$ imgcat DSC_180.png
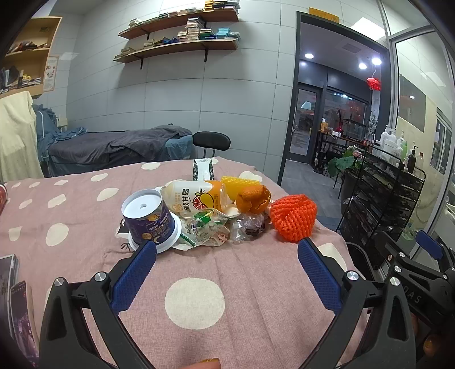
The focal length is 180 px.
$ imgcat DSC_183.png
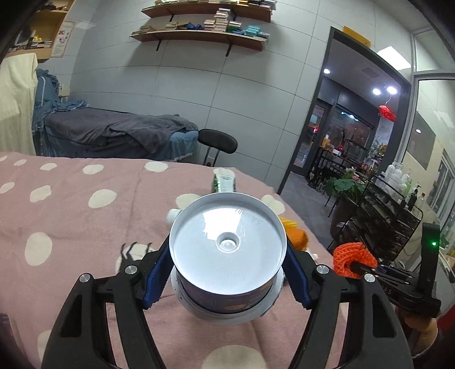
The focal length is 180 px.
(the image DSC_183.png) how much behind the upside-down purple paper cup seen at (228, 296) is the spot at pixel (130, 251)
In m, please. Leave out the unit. 0.15
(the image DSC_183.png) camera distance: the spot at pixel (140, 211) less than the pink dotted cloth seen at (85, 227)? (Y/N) N
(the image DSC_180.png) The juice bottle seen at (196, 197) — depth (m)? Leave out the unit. 0.30
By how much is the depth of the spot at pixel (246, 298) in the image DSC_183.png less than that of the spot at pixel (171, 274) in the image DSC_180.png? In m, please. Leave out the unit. 0.12
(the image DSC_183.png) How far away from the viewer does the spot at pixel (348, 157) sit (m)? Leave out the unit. 3.66
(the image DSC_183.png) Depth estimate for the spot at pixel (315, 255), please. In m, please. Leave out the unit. 0.30
